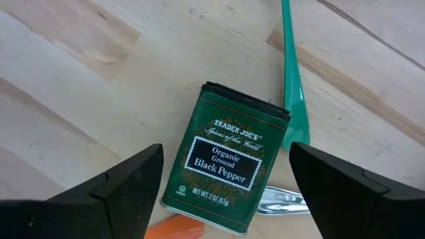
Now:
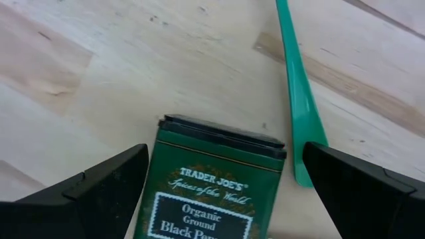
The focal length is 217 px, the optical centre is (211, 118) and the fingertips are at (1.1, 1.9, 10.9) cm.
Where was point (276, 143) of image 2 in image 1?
[285, 110]
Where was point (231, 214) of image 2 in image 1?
[247, 156]
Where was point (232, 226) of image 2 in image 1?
[246, 166]
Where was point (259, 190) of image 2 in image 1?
[270, 140]
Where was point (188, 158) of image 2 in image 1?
[221, 113]
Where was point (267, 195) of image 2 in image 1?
[274, 144]
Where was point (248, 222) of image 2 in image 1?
[258, 163]
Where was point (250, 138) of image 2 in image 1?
[268, 103]
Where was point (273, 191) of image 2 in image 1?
[279, 142]
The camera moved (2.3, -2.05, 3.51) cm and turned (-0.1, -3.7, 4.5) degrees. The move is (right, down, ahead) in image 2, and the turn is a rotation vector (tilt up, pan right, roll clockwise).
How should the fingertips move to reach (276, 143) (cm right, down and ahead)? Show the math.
Same point in image 1: (285, 110)
Lens distortion: small
With the camera's turn undone = (285, 110) rotated by (0.1, 3.7, -4.5) degrees = (300, 103)
Shift in y = 103 - 143 = -40 px
Pixels from centre = 103 - 118 = -15 px
Depth = (focal length × move down - pixels from centre × move ahead) / shift = (217 × (-2.05) - (-15) × 3.51) / (-40) = (-444.85 - (-52.65)) / (-40) = -392.2 / (-40) = 9.8 cm
Right of the camera = (x - centre x) × depth / focal length = (276 - 211) × 9.8 / 217 = 2.9 cm
Down from the camera = (y - centre y) × depth / focal length = (143 - 118) × 9.8 / 217 = 1.1 cm
From the fingertips = (right, down, depth) - fingertips = (2.9, 1.1, 9.8) - (1.1, 1.9, 10.9) = (1.8, -0.8, -1.1) cm
Between the fingers? maybe
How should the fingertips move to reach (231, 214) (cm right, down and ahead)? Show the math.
Same point in image 1: (247, 156)
Lens distortion: small
With the camera's turn undone = (247, 156) rotated by (0.1, 3.7, -4.5) degrees = (264, 153)
Shift in y = 153 - 214 = -61 px
Pixels from centre = 153 - 118 = 35 px
Depth = (focal length × move down - pixels from centre × move ahead) / shift = (217 × (-2.05) - 35 × 3.51) / (-61) = (-444.85 - 122.85) / (-61) = -567.7 / (-61) = 9.3 cm
Right of the camera = (x - centre x) × depth / focal length = (231 - 211) × 9.3 / 217 = 0.9 cm
Down from the camera = (y - centre y) × depth / focal length = (214 - 118) × 9.3 / 217 = 4.1 cm
From the fingertips = (right, down, depth) - fingertips = (0.9, 4.1, 9.3) - (1.1, 1.9, 10.9) = (-0.2, 2.2, -1.6) cm
Between the fingers? maybe
